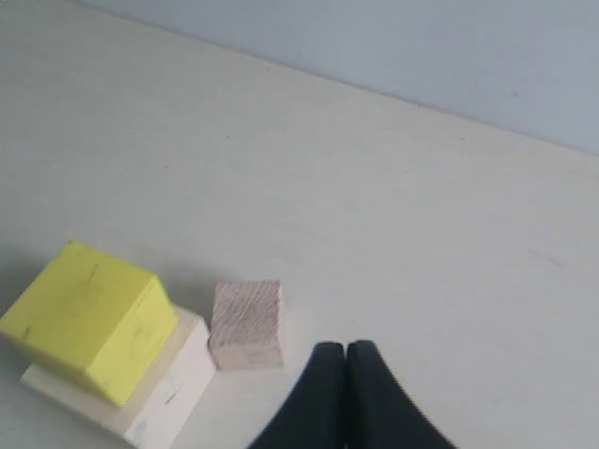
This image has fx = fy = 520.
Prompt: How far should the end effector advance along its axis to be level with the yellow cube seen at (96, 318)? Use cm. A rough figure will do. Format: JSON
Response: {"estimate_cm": 15}

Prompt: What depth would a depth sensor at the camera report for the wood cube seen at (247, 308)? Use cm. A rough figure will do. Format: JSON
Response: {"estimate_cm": 39}

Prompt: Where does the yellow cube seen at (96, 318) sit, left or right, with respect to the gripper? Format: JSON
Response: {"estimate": "left"}

